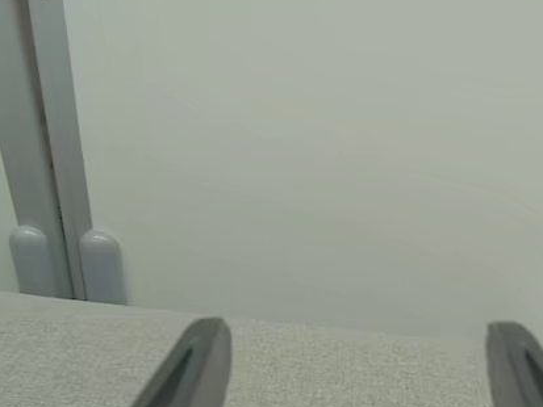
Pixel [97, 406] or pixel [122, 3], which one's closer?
Pixel [97, 406]

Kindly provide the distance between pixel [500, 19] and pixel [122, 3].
31.1 cm

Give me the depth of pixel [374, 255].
66.5 cm

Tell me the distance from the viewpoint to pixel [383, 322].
70.3 cm

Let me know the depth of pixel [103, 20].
58.2 cm

